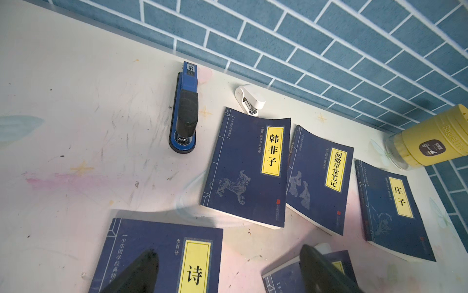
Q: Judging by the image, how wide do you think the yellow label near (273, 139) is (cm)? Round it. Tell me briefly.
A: roughly 3 cm
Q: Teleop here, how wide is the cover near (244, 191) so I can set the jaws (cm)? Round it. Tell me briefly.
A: Best guess: 13 cm.
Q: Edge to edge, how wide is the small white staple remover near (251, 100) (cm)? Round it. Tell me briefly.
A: Around 4 cm, I'd say.
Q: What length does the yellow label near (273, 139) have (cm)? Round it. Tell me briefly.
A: Around 9 cm, longest side.
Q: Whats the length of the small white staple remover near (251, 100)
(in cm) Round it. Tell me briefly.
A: 6 cm or so.
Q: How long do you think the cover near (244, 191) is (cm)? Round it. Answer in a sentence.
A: I make the cover near (244, 191) about 18 cm.
